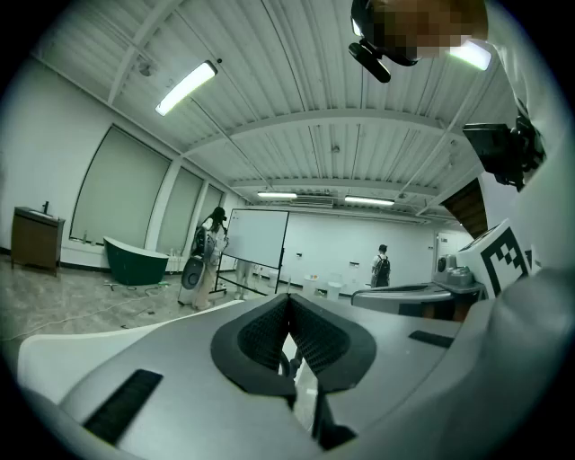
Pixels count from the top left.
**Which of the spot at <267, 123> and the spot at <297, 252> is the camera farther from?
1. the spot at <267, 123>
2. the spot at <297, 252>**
2

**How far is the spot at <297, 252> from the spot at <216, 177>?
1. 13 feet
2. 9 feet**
1

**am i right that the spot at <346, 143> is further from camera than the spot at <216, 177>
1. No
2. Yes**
1

